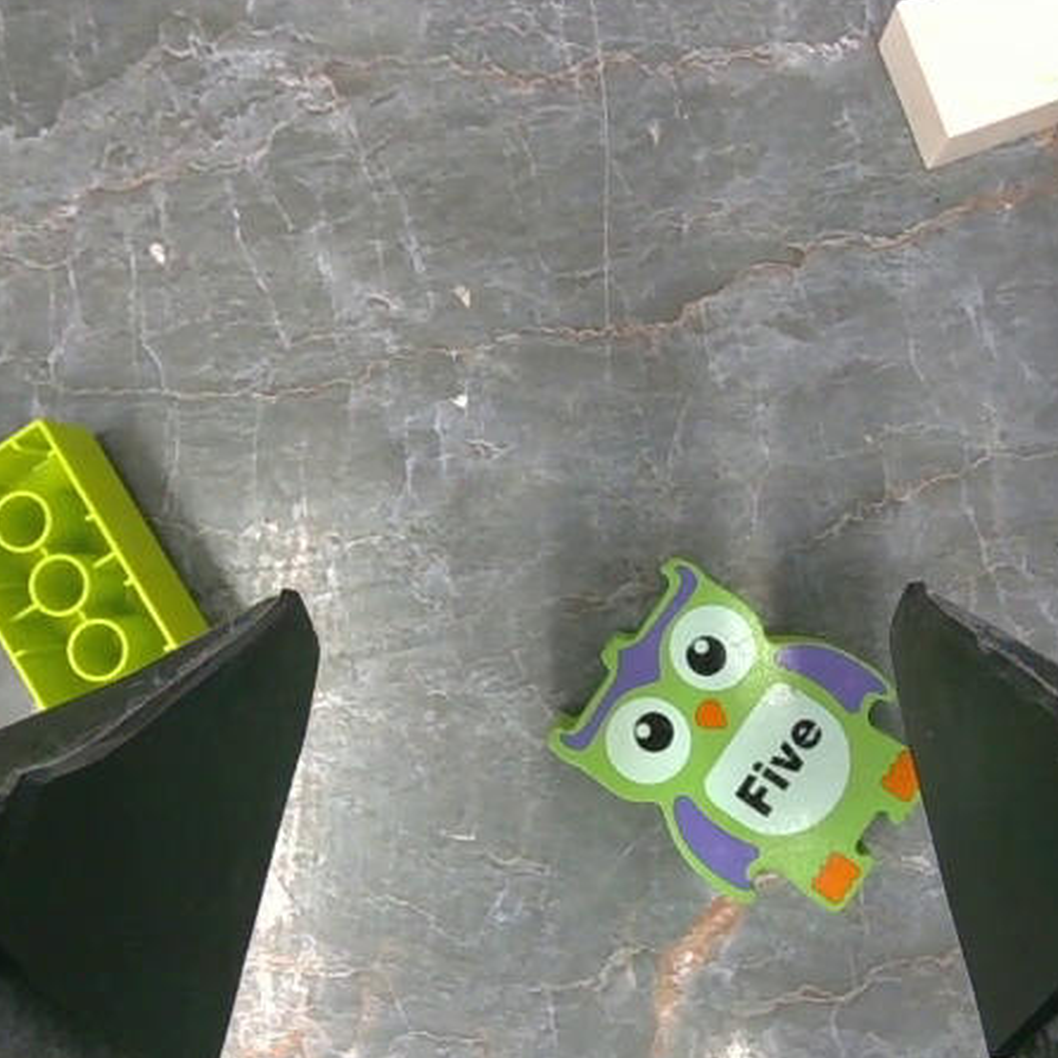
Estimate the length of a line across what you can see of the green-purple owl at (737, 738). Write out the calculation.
Actual size ~ 6.3 cm
Opposite edges: (605, 648), (866, 827)
Size in the image = sqrt((866 - 605)**2 + (827 - 648)**2) = 316 px
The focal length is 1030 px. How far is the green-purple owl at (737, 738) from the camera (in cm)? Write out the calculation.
Distance = focal length * actual size / size in the image = 1030 * 6.3 / 316 = 20.5 cm
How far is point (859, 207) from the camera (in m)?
0.231
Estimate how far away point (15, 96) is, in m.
0.241
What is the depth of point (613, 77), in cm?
23.5
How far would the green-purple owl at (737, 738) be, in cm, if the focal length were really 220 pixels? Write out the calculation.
Distance = focal length * actual size / size in the image = 220 * 6.3 / 316 = 4.4 cm
